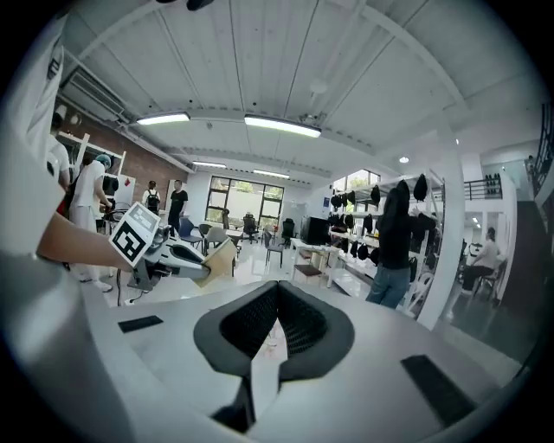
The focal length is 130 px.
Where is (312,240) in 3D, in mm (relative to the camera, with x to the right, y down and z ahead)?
(567, 337, 2150)

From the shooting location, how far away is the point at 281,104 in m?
1.455

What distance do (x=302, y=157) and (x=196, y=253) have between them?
3283mm

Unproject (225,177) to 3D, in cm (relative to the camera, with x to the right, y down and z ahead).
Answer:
(-183.6, -147.2, 425.2)

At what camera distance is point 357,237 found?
1.750 metres

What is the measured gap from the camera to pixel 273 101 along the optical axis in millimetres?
1423

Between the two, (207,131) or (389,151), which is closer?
(389,151)

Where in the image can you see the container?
(222,257)

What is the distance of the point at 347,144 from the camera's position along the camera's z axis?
6.221 ft

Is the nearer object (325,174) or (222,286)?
(222,286)

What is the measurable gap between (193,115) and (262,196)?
2999 millimetres

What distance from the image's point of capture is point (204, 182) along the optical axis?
4.279m

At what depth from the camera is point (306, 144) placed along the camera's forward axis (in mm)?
2387

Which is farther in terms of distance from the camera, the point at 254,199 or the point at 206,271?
the point at 254,199

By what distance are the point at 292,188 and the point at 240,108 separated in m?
2.864

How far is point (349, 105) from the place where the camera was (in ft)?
3.980

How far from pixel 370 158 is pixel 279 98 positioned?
80.91 inches

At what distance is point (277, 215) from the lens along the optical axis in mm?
4356
